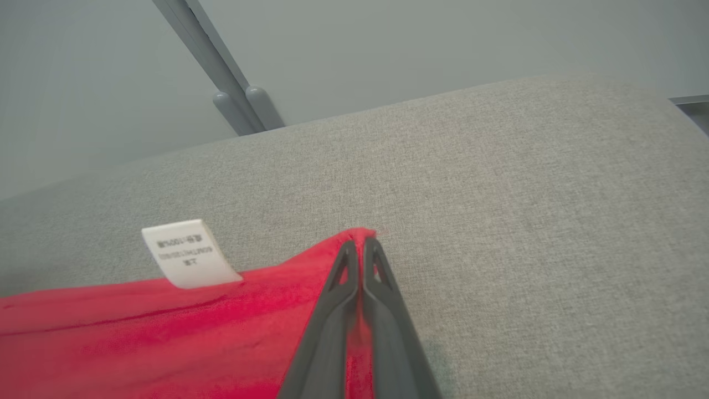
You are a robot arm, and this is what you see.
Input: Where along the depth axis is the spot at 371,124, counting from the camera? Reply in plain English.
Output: 238 mm from the camera.
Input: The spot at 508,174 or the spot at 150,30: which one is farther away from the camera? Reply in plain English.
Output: I'd go with the spot at 150,30.
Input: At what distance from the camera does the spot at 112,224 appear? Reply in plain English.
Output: Somewhere near 234 mm.
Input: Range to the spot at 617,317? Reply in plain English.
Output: The depth is 135 mm.
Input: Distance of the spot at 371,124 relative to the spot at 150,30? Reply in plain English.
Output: My estimate is 444 mm.
